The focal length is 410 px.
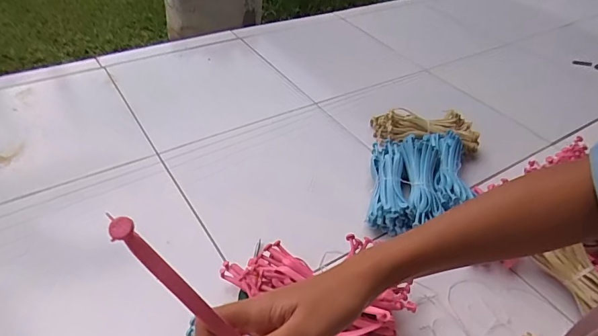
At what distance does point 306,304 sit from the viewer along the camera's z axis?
0.874 ft

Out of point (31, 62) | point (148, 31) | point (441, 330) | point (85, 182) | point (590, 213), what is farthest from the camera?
point (148, 31)

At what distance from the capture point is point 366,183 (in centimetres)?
100.4

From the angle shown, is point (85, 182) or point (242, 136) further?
point (242, 136)

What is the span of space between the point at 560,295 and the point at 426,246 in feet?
1.48

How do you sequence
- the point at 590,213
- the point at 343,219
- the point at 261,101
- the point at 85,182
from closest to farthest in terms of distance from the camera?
the point at 590,213 < the point at 85,182 < the point at 343,219 < the point at 261,101

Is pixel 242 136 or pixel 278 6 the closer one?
pixel 242 136

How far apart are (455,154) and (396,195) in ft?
0.58

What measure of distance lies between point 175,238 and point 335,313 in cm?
71.4

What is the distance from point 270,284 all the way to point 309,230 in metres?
0.51

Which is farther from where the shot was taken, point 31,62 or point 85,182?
point 31,62

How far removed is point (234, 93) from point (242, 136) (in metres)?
0.30

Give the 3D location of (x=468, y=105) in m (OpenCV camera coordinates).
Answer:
(0.525, -0.192, 1.278)

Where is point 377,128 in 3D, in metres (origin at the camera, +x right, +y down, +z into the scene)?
(0.169, -0.085, 0.891)

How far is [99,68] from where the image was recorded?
1.01 meters

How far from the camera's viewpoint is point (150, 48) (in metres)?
1.10

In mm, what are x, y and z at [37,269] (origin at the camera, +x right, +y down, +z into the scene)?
(-516, 199, 814)

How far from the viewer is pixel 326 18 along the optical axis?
4.330 feet

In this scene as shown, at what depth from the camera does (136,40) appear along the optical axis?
1664 millimetres

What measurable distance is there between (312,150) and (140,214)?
1.331 feet

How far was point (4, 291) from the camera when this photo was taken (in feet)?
2.59

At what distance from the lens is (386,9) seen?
1398 mm

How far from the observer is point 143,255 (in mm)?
241
